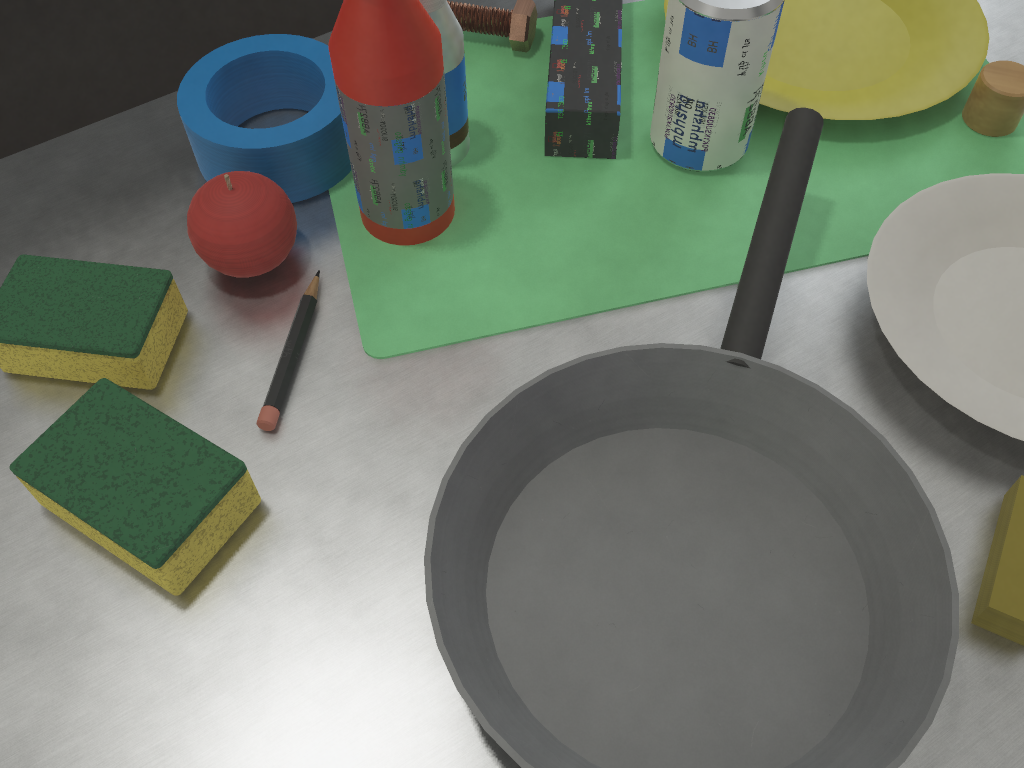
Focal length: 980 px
Operator: which is deeper the pencil at <288, 358> or the sponge at <139, 484>
Robot: the pencil
Operator: which is deeper the spot at pixel <197, 346> or the spot at pixel <908, 67>
Robot: the spot at pixel <908, 67>
Operator: which is deeper the spot at pixel <242, 661> or the cylinder at <996, 99>
Robot: the cylinder at <996, 99>
Operator: which is deeper the spot at pixel <712, 429> or the spot at pixel <382, 753>
Robot: the spot at pixel <712, 429>
